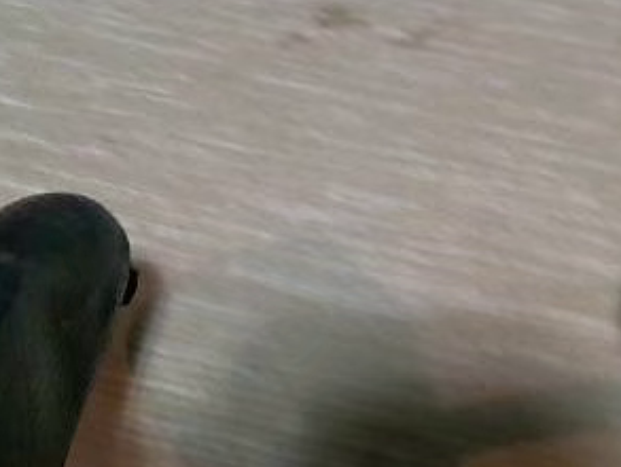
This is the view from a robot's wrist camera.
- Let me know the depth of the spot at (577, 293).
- Approx. 0.120 metres
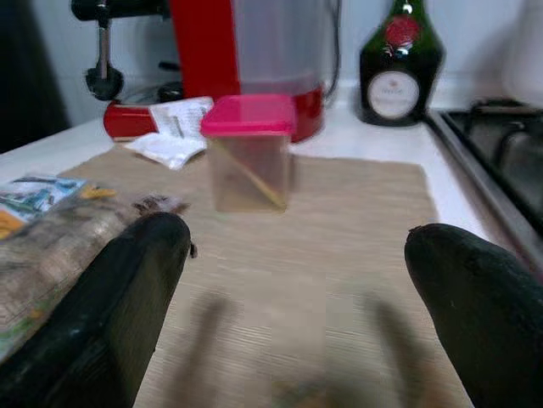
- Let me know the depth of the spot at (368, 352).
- Approx. 0.140 metres
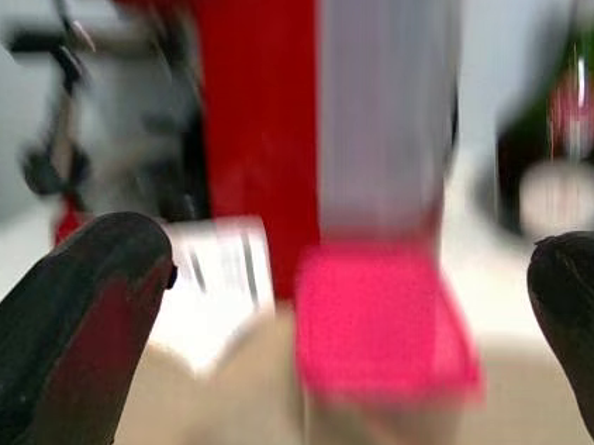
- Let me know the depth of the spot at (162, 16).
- Approx. 0.347 metres
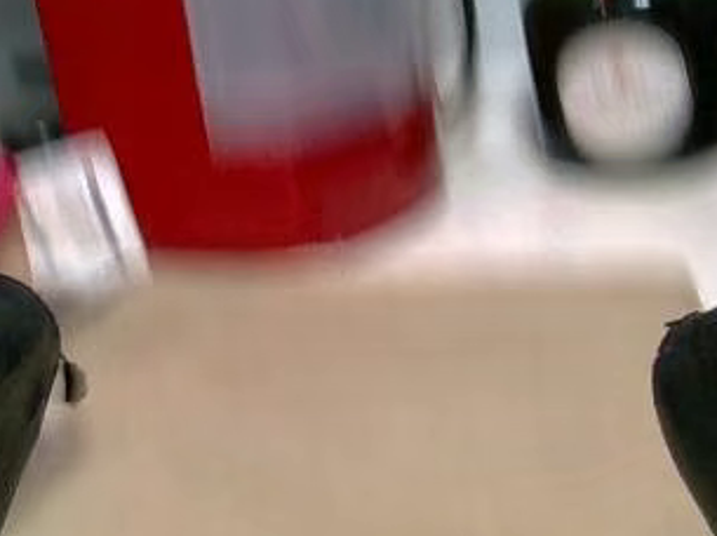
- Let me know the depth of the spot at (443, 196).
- Approx. 0.448 metres
